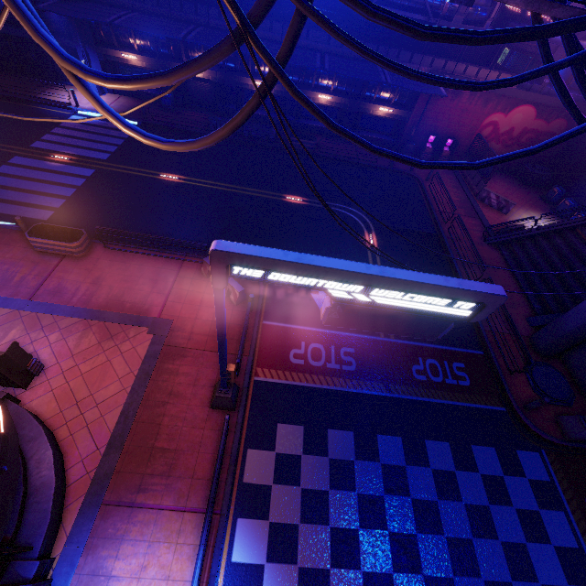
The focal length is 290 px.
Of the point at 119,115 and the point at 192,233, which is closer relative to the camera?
the point at 119,115

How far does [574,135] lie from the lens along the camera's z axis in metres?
4.29

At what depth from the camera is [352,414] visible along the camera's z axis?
10969 millimetres

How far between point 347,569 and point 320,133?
27863 mm

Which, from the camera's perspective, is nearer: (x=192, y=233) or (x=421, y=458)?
(x=421, y=458)

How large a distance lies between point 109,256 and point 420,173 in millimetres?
23158

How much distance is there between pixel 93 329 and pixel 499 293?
42.3 ft

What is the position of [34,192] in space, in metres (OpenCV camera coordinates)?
(-13.86, -5.37, 15.70)

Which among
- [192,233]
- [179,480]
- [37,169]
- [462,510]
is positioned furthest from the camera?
[37,169]

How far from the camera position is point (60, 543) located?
7508 millimetres

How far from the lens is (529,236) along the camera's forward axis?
18500 millimetres

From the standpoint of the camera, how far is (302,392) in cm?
1119

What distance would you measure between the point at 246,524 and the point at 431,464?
651cm

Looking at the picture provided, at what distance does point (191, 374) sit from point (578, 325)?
15.8 metres

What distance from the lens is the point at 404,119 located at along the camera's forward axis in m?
24.4

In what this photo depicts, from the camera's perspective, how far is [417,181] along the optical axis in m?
23.5

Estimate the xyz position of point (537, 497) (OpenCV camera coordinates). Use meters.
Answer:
(8.51, 7.11, 10.18)

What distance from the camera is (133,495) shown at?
27.3 ft

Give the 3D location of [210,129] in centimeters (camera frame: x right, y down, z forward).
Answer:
(-647, -1276, 2288)

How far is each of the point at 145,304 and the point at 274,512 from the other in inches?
354

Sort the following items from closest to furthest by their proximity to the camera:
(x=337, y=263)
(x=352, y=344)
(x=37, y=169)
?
(x=337, y=263), (x=352, y=344), (x=37, y=169)

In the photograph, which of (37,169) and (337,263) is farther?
(37,169)

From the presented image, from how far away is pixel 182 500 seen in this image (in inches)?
332
